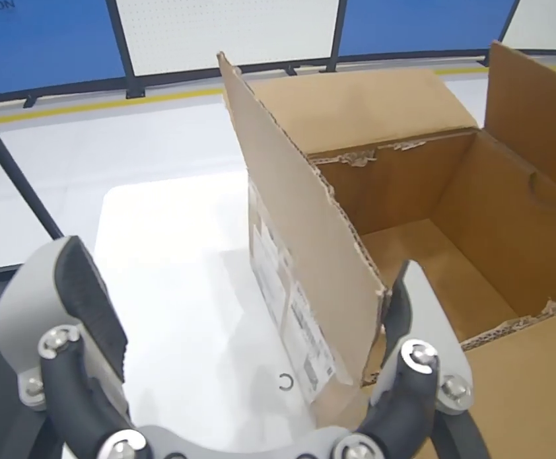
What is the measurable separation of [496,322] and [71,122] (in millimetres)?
2354

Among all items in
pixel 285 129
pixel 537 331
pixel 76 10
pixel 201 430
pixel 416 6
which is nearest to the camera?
pixel 537 331

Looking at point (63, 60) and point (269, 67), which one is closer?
point (63, 60)

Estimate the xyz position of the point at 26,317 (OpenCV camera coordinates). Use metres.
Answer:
(-0.068, 0.024, 0.075)

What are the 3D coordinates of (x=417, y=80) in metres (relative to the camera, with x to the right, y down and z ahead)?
(0.190, -0.203, 0.460)

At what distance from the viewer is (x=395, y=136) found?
1.291 feet

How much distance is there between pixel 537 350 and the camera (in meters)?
0.204

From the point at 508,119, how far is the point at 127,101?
7.575 ft

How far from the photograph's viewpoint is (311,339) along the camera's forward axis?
0.790 feet

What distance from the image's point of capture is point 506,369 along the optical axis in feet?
0.627

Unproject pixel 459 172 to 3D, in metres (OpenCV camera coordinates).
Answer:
(0.249, -0.078, 0.463)

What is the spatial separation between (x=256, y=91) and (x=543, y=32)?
346.3cm

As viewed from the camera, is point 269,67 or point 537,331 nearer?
point 537,331

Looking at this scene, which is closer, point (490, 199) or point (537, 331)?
point (537, 331)

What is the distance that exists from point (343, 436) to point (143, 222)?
0.491 metres

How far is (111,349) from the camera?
97 millimetres

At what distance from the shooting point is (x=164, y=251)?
1.492 ft

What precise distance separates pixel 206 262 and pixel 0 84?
97.45 inches

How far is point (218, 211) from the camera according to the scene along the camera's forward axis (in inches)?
20.40

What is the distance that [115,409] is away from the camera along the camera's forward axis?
0.231 ft

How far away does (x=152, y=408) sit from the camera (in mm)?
309

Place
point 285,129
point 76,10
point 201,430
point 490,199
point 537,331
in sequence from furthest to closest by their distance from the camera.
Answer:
point 76,10, point 490,199, point 285,129, point 201,430, point 537,331

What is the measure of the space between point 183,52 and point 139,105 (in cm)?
47.6
